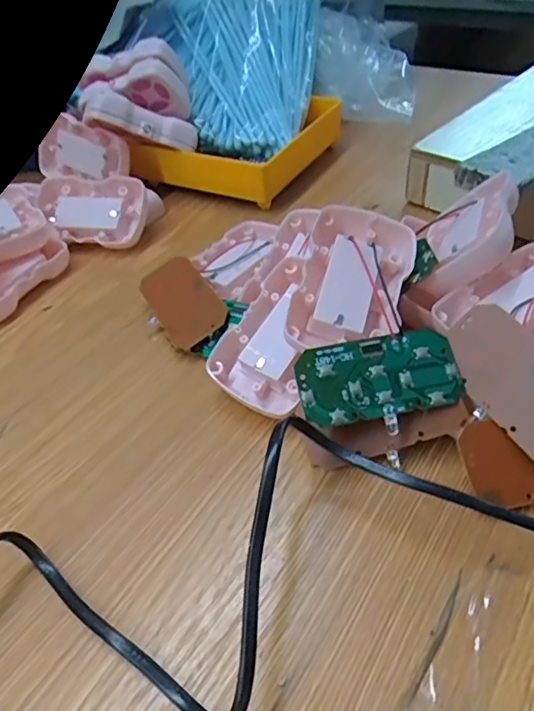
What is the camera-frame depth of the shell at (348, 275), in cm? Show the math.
Opposite edges: (345, 206), (301, 352)
Physical size across the view ≈ 7.9 cm
Size in the image = √((345 - 301)² + (352 - 206)²) = 152 px
Focal length ≈ 550 px
Depth = focal length × physical size / size in the image = 550 × 7.9 / 152 = 28.6 cm
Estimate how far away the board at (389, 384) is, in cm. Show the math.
Opposite edges: (298, 394), (457, 365)
Physical size across the view ≈ 7.4 cm
Size in the image = √((457 - 298)² + (394 - 365)²) = 162 px
Depth = focal length × physical size / size in the image = 550 × 7.4 / 162 = 25.1 cm
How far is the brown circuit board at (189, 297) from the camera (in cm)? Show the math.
Opposite edges: (159, 267), (208, 337)
Physical size across the view ≈ 5.2 cm
Size in the image = √((208 - 159)² + (337 - 267)²) = 85 px
Depth = focal length × physical size / size in the image = 550 × 5.2 / 85 = 33.6 cm
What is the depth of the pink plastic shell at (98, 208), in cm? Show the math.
Opposite edges: (37, 205), (147, 205)
Physical size across the view ≈ 8.3 cm
Size in the image = 147 - 37 = 110 px
Depth = focal length × physical size / size in the image = 550 × 8.3 / 110 = 41.5 cm
